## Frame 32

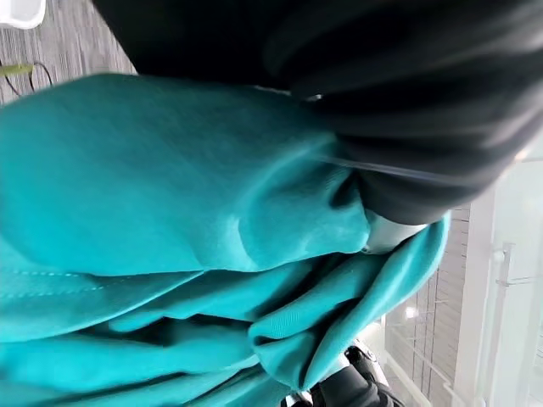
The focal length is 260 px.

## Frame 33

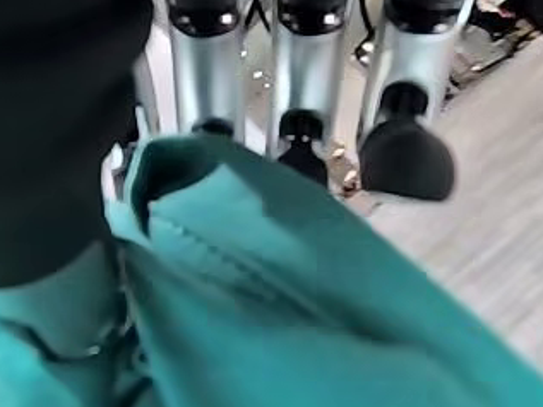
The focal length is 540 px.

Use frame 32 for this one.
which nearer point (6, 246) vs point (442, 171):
point (442, 171)
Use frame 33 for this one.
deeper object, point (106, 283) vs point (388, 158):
point (388, 158)
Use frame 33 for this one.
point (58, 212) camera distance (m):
0.08
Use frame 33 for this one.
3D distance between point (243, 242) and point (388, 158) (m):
0.04
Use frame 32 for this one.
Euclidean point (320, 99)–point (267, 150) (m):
0.02
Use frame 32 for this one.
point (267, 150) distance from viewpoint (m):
0.08
